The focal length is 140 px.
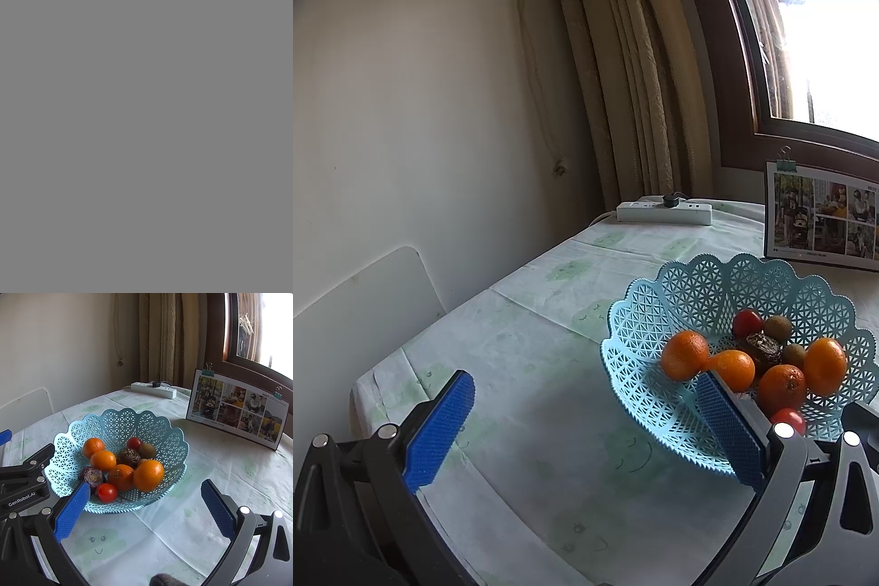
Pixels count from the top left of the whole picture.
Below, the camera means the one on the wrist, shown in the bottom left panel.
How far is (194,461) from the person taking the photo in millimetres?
244

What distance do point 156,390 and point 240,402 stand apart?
11.93 inches

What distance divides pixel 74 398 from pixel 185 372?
0.645 meters

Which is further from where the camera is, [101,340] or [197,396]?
[101,340]

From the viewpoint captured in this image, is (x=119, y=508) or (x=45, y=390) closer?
(x=119, y=508)

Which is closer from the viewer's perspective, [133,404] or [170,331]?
[133,404]

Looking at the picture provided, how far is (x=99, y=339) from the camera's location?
1.950 feet

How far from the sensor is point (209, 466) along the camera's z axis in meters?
0.234

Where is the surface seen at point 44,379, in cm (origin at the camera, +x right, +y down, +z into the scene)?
(-51.3, -30.7, 51.4)

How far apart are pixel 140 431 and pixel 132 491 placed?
12.4cm

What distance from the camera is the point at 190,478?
0.700 feet

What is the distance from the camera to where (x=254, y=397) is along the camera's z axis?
0.263 meters

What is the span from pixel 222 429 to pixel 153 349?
2.156 feet

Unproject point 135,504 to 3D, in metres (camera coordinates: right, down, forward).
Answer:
(-0.013, 0.072, 0.141)

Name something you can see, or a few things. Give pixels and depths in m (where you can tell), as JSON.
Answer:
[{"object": "dark wrinkled fruit", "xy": [129, 457], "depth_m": 0.212}, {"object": "white power strip", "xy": [153, 389], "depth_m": 0.499}, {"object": "photo collage card", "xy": [236, 410], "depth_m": 0.297}, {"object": "dark-framed window", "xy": [281, 333]}, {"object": "light blue lattice basket", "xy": [157, 432], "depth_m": 0.256}]

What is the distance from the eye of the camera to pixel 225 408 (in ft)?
1.017

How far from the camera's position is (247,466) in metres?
0.229

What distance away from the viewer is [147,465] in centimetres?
16.9
